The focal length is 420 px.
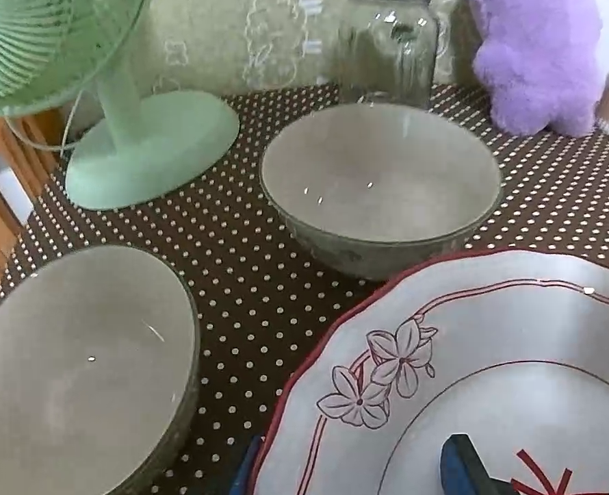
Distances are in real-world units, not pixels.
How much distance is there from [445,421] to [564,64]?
1.121 feet

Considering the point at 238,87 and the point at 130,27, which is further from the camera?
the point at 238,87

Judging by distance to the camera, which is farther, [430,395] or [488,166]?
[488,166]

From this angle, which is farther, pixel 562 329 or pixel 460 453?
pixel 562 329

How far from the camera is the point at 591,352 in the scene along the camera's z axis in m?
0.12

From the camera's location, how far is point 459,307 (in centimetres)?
12.5

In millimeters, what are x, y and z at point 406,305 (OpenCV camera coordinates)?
(31, 17, 123)

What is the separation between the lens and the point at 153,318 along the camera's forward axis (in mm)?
174

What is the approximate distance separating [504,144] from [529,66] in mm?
78

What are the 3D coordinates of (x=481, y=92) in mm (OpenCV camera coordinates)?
(186, -178, 414)

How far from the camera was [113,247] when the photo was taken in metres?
0.18

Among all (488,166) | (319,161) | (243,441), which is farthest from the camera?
(319,161)

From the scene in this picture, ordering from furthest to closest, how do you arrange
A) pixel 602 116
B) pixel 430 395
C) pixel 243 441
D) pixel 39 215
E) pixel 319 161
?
1. pixel 602 116
2. pixel 39 215
3. pixel 319 161
4. pixel 243 441
5. pixel 430 395

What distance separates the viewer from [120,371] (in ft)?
0.60

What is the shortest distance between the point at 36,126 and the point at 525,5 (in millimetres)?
494

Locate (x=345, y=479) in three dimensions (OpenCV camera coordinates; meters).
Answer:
(0.010, 0.060, 0.097)

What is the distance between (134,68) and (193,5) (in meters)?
0.09

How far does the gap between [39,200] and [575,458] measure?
17.38 inches

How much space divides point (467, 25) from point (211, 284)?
374 millimetres

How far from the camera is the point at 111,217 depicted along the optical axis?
31.4 centimetres

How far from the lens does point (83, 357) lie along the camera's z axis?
185mm

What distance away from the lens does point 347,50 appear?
1.002 ft

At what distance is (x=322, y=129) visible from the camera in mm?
250
